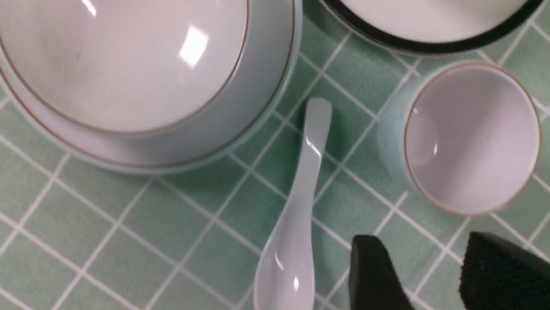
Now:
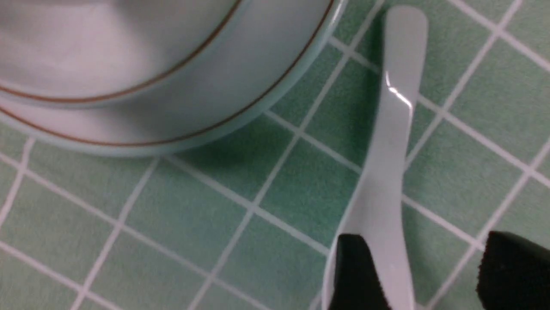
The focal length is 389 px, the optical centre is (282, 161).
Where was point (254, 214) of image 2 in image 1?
[214, 223]
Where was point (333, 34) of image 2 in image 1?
[276, 109]
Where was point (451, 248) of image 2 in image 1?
[343, 256]
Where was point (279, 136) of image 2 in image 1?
[236, 171]
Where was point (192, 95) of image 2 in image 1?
[183, 139]
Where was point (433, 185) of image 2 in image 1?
[334, 212]
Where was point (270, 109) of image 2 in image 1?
[233, 152]
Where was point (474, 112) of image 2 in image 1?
[360, 167]
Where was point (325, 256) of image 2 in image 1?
[258, 256]
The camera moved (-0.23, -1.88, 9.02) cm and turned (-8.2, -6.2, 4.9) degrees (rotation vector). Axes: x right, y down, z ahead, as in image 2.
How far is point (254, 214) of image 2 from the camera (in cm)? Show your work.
Same point in image 1: (214, 223)
Lens distortion: small
Without the rotation = (214, 223) rotated by (8.2, 6.2, -4.9) degrees = (260, 170)
Disparity in y = 170 - 214 = -44 px
Pixels from centre = 170 - 161 = 9 px
Depth = (focal length × move down - pixels from centre × move ahead) / disparity = (389 × (-1.88) - 9 × 9.02) / (-44) = (-731.32 - 81.18) / (-44) = -812.5 / (-44) = 18.5 cm
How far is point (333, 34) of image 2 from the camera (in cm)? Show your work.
Same point in image 1: (276, 109)
Lens distortion: small
Without the rotation = (276, 109) rotated by (8.2, 6.2, -4.9) degrees = (312, 49)
Disparity in x = 312 - 333 = -21 px
Pixels from centre = 312 - 282 = 30 px
Depth = (focal length × move right - pixels from centre × move ahead) / disparity = (389 × (-0.23) - 30 × 9.02) / (-21) = (-89.47 - 270.6) / (-21) = -360.07 / (-21) = 17.1 cm
